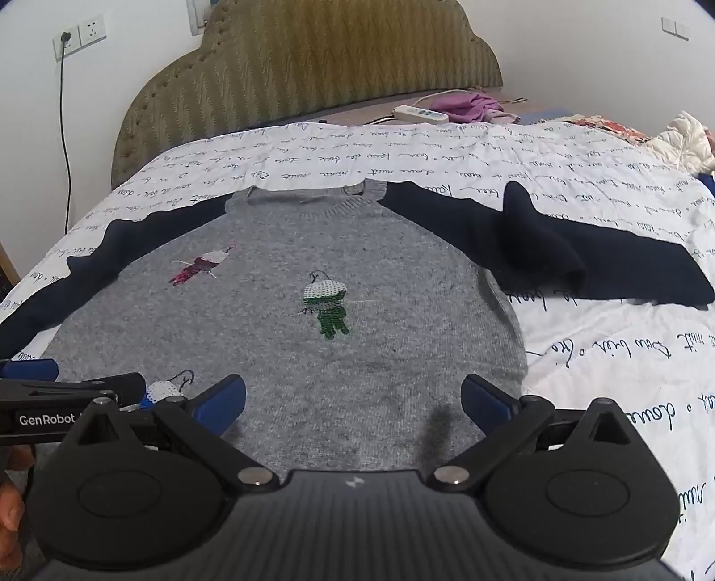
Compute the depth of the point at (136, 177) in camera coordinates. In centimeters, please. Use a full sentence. The z-distance from the camera to the point at (136, 177) is 60.3 cm.
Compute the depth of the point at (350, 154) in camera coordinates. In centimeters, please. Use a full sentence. The z-distance from the camera to the point at (350, 154) is 53.6 cm.
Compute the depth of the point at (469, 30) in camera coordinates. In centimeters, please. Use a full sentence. The z-distance from the camera to the point at (469, 30) is 132.9 cm.
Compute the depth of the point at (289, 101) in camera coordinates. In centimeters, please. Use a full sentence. The z-distance from the camera to the point at (289, 101) is 102.1 cm.
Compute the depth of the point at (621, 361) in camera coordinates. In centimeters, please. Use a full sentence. The z-distance from the camera to the point at (621, 361) is 18.7 cm.
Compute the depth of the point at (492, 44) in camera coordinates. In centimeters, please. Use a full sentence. The z-distance from the camera to the point at (492, 44) is 151.1 cm.
